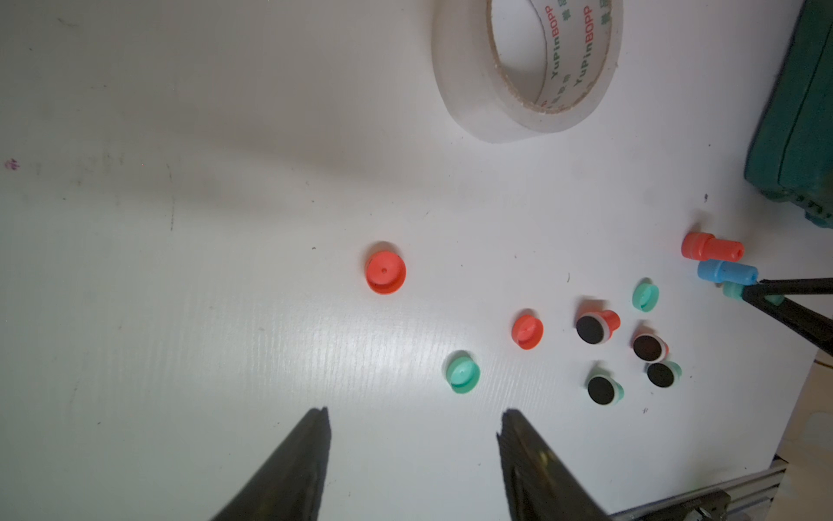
Question: The red cap at x=386, y=265 less wide than 5 cm? True or false?
Answer: True

Question: Which one is closer up, the tape roll or the red cap at x=386, y=265?
Answer: tape roll

